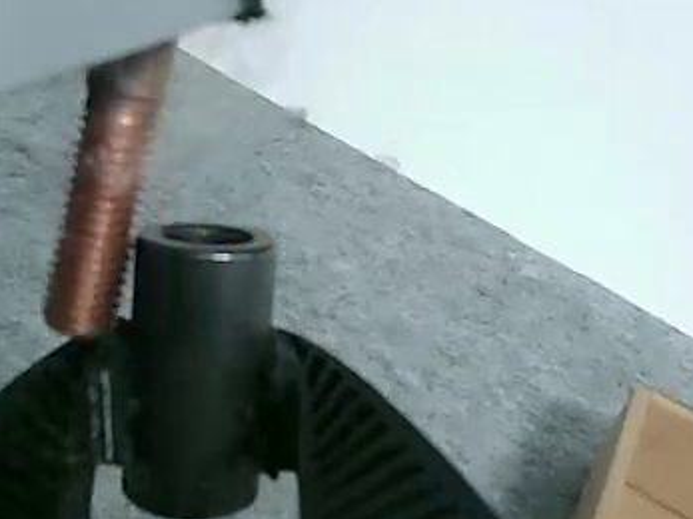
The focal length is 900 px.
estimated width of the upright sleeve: 2.1 cm
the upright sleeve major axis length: 4.0 cm
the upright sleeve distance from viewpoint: 11.8 cm
